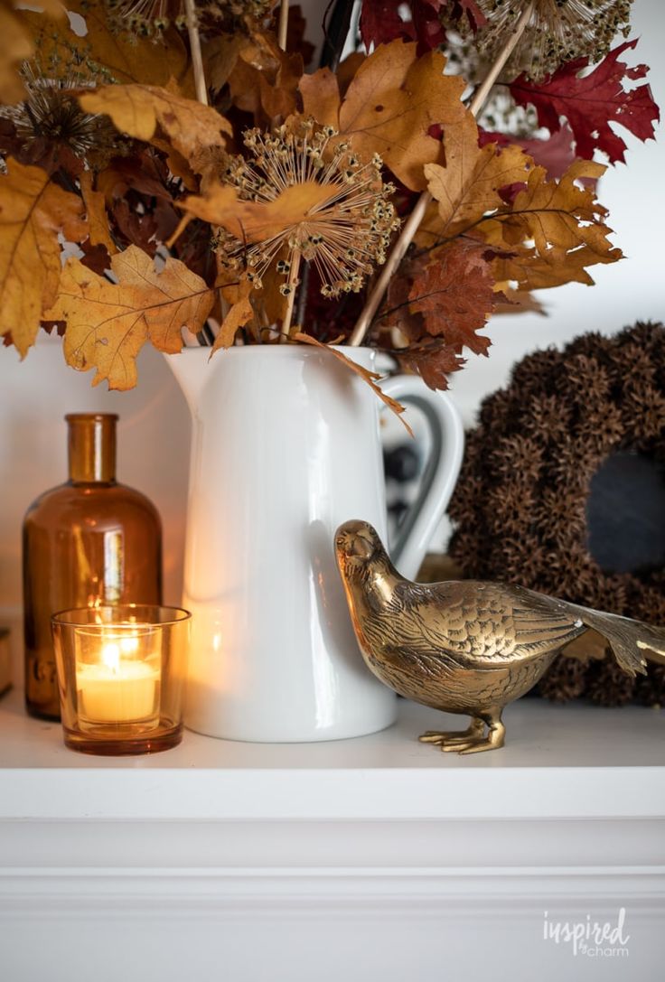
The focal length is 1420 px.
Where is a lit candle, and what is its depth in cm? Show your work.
Location: (119, 681)
Edge pixels: (101, 722), (139, 634)
Apparent span = √((139 - 101)² + (722 - 634)²) = 96 px
Real span ≈ 5.2 cm
Distance from the camera = focal length × real span / apparent span = 1420 × 5.2 / 96 = 76.9 cm
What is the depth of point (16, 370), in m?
0.957
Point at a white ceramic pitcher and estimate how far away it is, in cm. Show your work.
Location: (285, 533)
Edge pixels: (271, 740), (306, 348)
Apparent span = √((306 - 271)² + (740 - 348)²) = 394 px
Real span ≈ 22.0 cm
Distance from the camera = focal length × real span / apparent span = 1420 × 22.0 / 394 = 79.3 cm
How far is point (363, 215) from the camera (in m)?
0.725
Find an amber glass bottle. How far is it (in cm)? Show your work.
Location: (85, 551)
Edge pixels: (41, 715), (114, 416)
Apparent span = √((114 - 41)² + (715 - 416)²) = 308 px
Real span ≈ 18.8 cm
Distance from the camera = focal length × real span / apparent span = 1420 × 18.8 / 308 = 86.7 cm
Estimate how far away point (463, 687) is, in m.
0.753
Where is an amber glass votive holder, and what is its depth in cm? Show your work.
Location: (122, 677)
Edge pixels: (120, 753), (124, 606)
Apparent span = √((124 - 120)² + (753 - 606)²) = 147 px
Real span ≈ 8.1 cm
Distance from the camera = focal length × real span / apparent span = 1420 × 8.1 / 147 = 78.2 cm
